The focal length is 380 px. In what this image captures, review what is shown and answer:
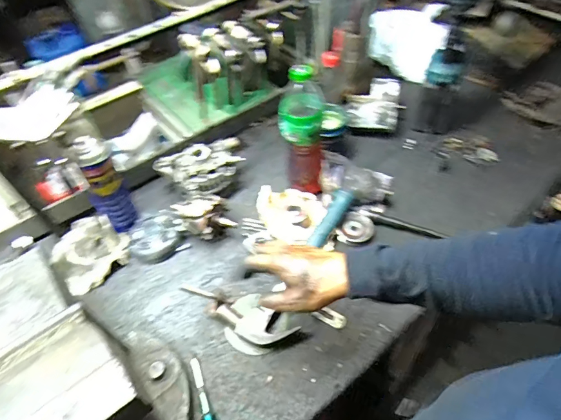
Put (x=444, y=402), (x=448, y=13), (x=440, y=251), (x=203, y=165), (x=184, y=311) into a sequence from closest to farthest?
1. (x=444, y=402)
2. (x=440, y=251)
3. (x=184, y=311)
4. (x=203, y=165)
5. (x=448, y=13)

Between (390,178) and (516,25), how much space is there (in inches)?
26.13

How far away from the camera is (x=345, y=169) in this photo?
764 mm

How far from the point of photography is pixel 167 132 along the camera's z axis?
114.3cm

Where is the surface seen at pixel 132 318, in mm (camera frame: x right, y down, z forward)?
(-252, 185, 642)

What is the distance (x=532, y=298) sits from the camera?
1.291 ft

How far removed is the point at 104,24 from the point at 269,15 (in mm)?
1535

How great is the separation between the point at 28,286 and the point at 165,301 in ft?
0.692

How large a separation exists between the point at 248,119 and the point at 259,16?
297 millimetres

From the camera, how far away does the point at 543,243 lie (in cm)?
38.4

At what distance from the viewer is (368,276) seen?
0.435 metres

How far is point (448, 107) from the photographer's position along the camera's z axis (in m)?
0.854

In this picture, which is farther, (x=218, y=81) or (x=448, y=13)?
(x=448, y=13)

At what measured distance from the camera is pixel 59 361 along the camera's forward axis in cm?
35.4

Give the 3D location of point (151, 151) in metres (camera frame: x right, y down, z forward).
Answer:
(-0.491, -0.222, 1.431)

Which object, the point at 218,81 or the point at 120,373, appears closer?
the point at 120,373

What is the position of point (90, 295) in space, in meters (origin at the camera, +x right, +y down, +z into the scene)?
(-0.337, 0.151, 0.668)

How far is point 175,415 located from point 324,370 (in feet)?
0.739

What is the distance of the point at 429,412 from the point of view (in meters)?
0.379

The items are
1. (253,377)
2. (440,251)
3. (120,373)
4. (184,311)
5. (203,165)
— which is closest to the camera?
(120,373)

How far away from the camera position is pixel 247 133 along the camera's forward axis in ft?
2.961

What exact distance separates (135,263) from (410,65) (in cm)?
95.8

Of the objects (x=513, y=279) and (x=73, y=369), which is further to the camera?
(x=513, y=279)
